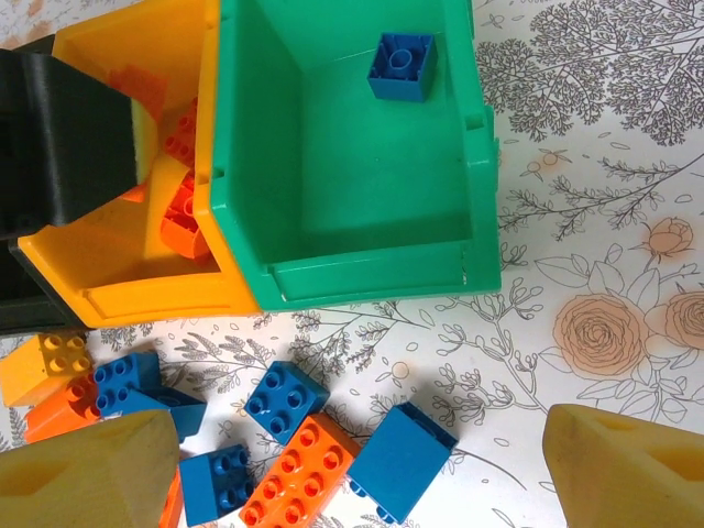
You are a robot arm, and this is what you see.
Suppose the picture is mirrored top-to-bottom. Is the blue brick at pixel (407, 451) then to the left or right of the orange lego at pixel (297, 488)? right
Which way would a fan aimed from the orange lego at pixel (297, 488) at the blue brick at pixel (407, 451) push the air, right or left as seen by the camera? right
